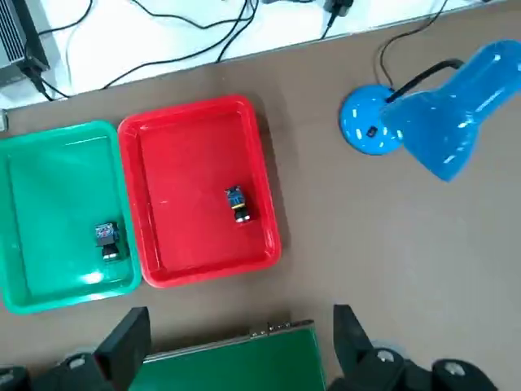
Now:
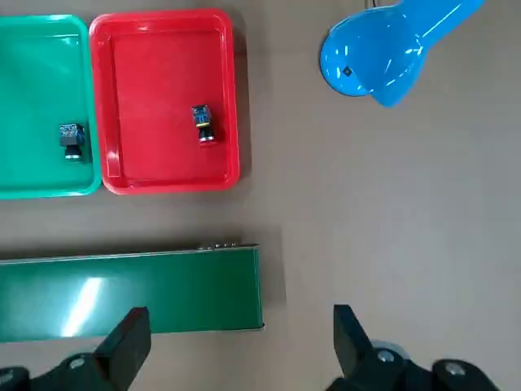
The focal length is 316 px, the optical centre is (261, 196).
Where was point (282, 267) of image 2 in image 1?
hidden
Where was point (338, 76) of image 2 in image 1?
[359, 138]
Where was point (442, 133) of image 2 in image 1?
[474, 177]
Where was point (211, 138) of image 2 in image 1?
[247, 217]
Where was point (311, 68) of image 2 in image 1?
[334, 135]
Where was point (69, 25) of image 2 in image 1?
[98, 130]
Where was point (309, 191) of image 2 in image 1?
[353, 254]
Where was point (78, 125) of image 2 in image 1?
[113, 222]
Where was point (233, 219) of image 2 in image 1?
[280, 296]
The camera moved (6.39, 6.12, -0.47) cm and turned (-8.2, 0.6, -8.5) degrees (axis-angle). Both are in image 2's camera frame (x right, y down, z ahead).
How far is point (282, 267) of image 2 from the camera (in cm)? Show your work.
Match in image 1: hidden, so can't triangulate
Depth ≈ 64.5 cm
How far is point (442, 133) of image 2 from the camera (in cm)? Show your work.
Match in image 1: (474, 177)
Lens distortion: small
Without the rotation = (474, 177) rotated by (8.2, -0.6, 8.5) degrees = (476, 163)
Shift in x = 476 − 442 = 34 px
Pixels from centre = 476 − 261 = 215 px
Depth = (focal length × move right − pixels from centre × move ahead) ÷ shift = (316 × 6.39 − 215 × (-0.47)) ÷ 34 = (2019.24 − (-101.05)) ÷ 34 = 2120.29 ÷ 34 = 62.4 cm
